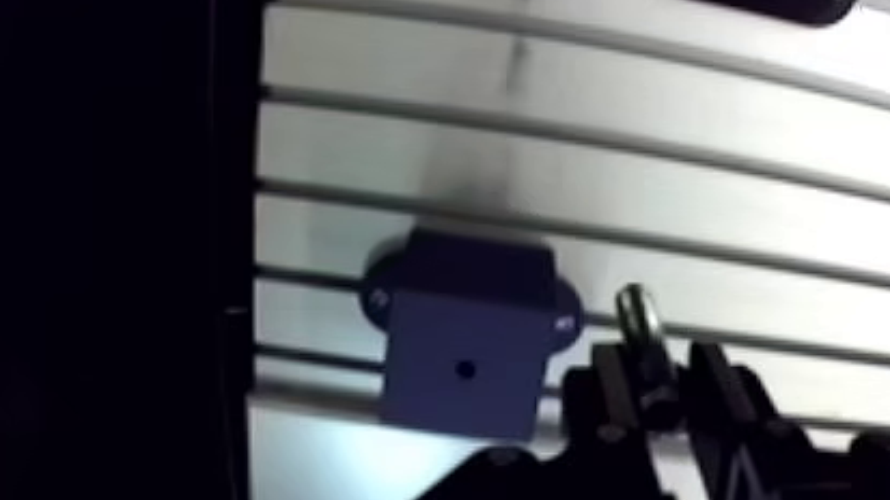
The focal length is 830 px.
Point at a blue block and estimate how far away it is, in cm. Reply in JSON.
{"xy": [462, 343], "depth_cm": 37.3}
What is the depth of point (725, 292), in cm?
43.7
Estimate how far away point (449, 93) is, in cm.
39.1
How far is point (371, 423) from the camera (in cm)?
46.5
